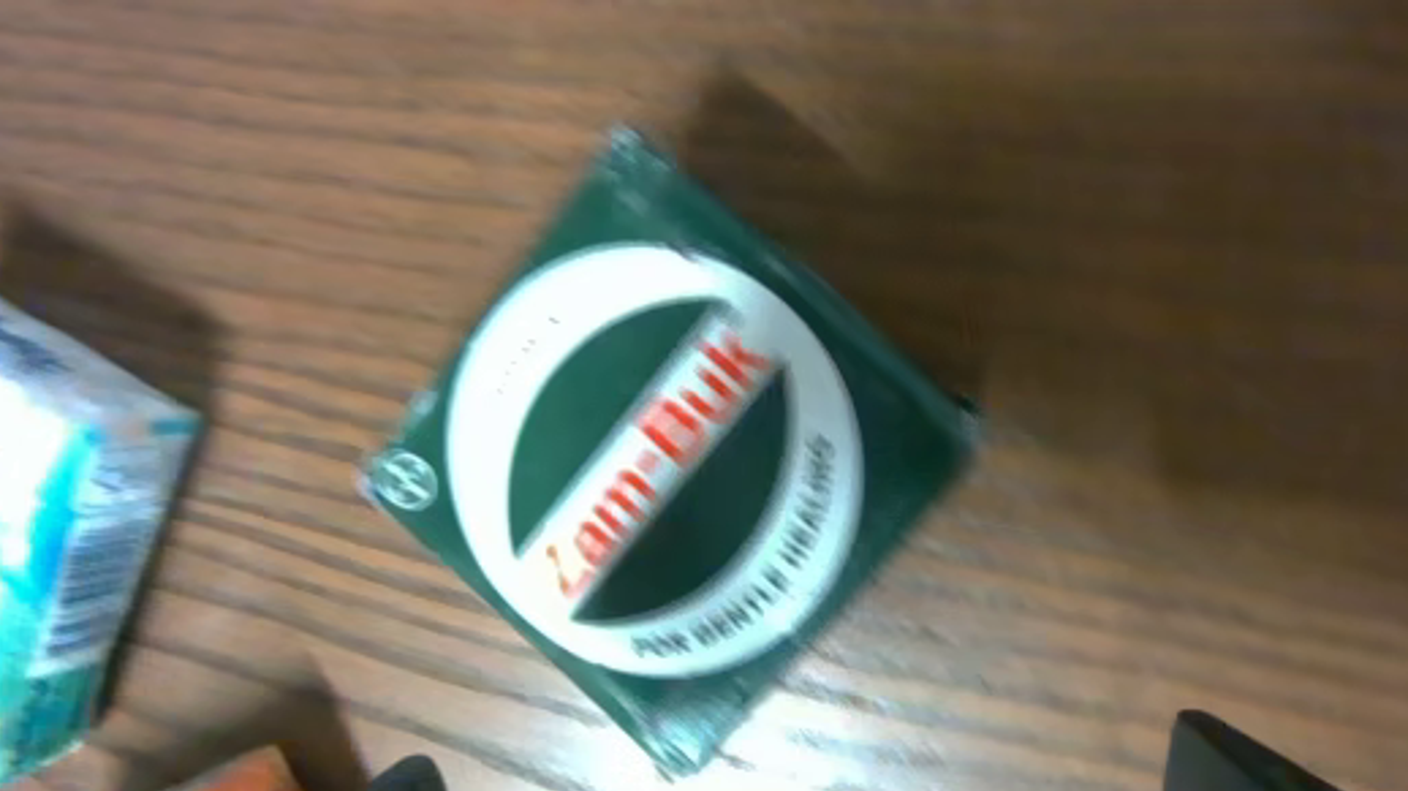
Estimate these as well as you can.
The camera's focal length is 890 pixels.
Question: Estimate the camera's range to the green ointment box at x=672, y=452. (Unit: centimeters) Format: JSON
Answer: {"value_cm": 11.0}

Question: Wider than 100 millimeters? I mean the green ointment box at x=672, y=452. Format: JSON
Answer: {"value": false}

